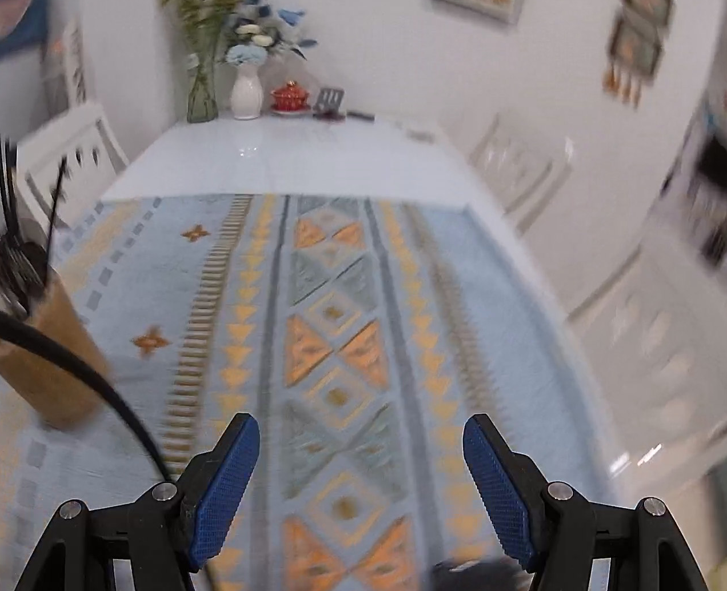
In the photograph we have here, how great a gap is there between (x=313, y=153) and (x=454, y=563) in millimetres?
699

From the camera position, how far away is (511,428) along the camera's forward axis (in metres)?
0.284

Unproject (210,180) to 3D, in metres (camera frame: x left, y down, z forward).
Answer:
(0.263, -0.204, 0.548)

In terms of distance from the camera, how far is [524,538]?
0.186 ft

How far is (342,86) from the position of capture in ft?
2.852

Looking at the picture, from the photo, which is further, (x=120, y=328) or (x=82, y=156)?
(x=82, y=156)

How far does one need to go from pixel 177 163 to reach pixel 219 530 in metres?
0.708

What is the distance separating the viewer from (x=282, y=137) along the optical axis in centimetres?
72.8

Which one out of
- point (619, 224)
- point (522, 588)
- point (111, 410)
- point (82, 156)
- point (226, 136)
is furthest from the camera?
point (226, 136)

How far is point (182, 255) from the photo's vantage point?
39.3cm

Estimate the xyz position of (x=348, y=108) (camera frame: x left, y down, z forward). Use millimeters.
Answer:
(39, -544, 922)

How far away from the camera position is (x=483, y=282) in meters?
0.428

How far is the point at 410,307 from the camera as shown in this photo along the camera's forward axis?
37.7 cm

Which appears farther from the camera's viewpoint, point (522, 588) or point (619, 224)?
point (619, 224)

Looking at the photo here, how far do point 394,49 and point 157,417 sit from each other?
0.995 meters

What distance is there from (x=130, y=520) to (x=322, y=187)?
55.9 centimetres

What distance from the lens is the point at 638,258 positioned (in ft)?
1.384

